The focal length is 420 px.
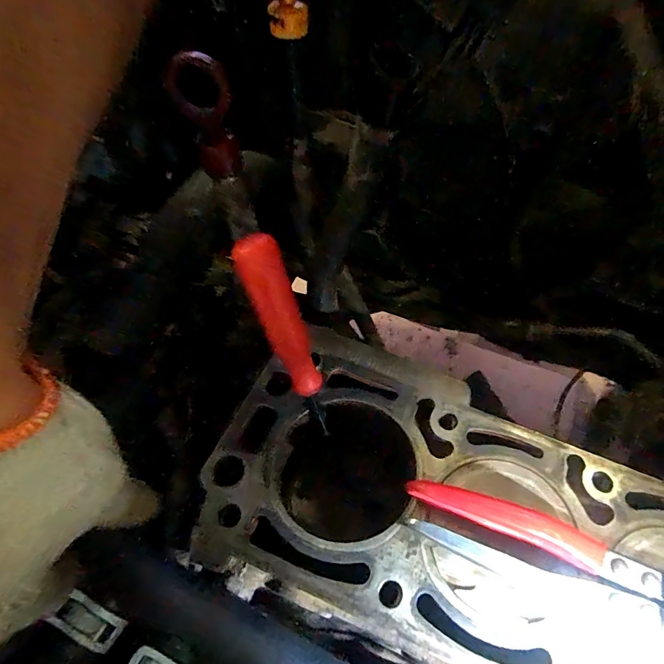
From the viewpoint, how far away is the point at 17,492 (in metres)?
0.153

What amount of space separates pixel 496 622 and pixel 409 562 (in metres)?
0.050

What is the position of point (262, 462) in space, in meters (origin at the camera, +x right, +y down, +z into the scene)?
(-0.039, 0.076, 0.243)

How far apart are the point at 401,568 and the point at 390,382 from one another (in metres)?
0.108

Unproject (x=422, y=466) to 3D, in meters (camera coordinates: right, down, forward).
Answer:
(0.054, 0.079, 0.239)

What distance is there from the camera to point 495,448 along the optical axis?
0.798 ft

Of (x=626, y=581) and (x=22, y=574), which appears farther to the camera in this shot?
(x=626, y=581)

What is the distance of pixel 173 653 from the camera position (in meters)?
0.203

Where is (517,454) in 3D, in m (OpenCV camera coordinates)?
(0.112, 0.074, 0.241)

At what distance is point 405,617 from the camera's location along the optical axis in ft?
0.651

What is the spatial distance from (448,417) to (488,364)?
745mm

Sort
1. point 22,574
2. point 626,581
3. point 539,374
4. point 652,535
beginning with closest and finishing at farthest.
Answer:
point 22,574
point 626,581
point 652,535
point 539,374

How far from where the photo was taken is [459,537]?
215mm

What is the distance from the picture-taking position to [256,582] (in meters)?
0.249

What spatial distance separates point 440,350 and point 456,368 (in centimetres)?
6.0

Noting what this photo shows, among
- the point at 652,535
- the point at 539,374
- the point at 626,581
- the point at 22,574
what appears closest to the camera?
the point at 22,574

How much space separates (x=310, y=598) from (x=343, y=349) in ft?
0.501

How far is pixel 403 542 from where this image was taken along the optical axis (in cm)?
21.6

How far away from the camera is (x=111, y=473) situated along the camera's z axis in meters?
0.187

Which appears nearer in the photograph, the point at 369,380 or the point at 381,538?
the point at 381,538

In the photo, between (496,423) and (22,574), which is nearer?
(22,574)

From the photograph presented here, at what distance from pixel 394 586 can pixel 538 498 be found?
9.4 centimetres

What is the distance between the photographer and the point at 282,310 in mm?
207
